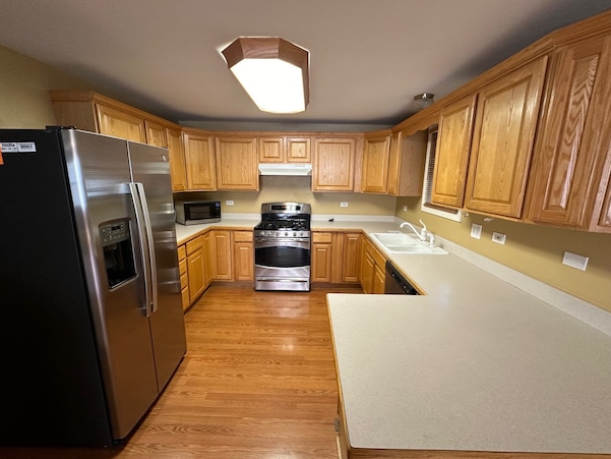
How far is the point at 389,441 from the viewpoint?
631 millimetres

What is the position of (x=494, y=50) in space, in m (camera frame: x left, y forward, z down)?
(-1.14, 1.52, -1.07)

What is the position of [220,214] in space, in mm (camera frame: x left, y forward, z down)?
(1306, 3833, -225)

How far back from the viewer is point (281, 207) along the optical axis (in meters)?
3.89

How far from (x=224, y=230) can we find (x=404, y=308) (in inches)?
111

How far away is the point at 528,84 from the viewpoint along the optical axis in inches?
45.6

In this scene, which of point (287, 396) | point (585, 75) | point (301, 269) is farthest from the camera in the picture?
point (301, 269)

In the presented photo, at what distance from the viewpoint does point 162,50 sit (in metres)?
1.63

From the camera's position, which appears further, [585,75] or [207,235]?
[207,235]

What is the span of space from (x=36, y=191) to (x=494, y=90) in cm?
239

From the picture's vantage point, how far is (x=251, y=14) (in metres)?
1.26

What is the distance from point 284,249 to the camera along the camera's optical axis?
3.45m

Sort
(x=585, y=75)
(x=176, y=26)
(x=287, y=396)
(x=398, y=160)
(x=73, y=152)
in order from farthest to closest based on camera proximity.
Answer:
(x=398, y=160) → (x=287, y=396) → (x=176, y=26) → (x=73, y=152) → (x=585, y=75)

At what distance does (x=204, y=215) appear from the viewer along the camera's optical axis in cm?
368

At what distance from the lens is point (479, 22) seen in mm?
1270

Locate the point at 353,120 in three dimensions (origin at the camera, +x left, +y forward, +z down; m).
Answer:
(-0.67, 3.51, -1.51)

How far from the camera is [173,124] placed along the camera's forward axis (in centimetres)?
304

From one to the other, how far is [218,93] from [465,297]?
264cm

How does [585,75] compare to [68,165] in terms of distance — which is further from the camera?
[68,165]

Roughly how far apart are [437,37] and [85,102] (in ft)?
8.32

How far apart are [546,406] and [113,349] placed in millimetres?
1871

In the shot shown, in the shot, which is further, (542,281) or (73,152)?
(542,281)

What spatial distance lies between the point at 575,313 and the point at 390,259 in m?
1.10
